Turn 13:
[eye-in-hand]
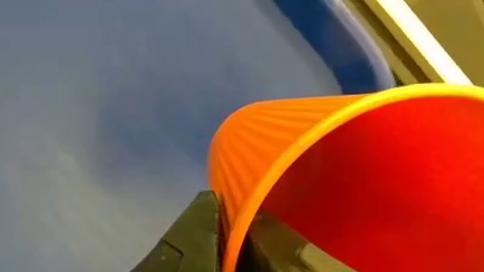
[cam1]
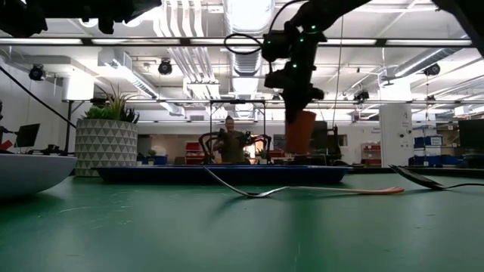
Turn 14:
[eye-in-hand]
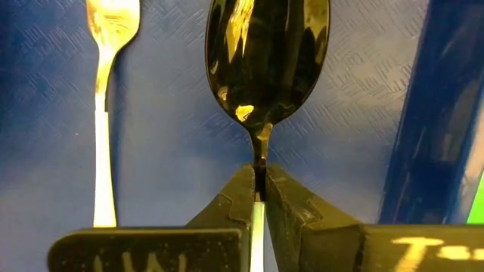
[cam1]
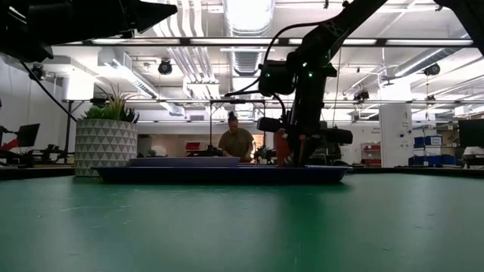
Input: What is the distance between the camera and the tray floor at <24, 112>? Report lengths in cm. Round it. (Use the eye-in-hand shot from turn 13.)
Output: around 20 cm
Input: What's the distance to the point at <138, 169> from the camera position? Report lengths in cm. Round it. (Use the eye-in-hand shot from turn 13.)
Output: around 21 cm
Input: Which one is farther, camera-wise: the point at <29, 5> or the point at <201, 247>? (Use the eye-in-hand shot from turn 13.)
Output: the point at <29, 5>
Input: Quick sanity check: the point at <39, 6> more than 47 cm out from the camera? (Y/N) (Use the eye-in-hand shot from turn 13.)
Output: N
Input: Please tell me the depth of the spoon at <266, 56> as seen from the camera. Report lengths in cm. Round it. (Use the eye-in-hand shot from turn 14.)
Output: around 9 cm
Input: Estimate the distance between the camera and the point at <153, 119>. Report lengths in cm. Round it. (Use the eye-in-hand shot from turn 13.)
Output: around 21 cm
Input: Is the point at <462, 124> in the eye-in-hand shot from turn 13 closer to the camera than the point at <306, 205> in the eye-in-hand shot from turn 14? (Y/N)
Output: N
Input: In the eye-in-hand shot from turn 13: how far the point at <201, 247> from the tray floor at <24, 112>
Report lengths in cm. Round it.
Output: around 18 cm
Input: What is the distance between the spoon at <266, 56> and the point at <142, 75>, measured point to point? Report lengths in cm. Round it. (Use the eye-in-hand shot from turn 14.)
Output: around 7 cm
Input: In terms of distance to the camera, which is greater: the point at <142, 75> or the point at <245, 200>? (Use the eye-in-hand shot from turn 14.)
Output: the point at <142, 75>
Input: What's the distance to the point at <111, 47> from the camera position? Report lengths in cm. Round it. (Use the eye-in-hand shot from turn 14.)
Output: around 12 cm
